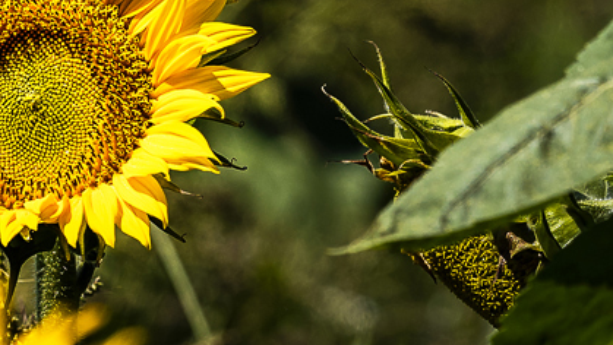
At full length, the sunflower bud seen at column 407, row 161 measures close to 9.0 cm.
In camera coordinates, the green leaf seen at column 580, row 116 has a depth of 53.0 cm.
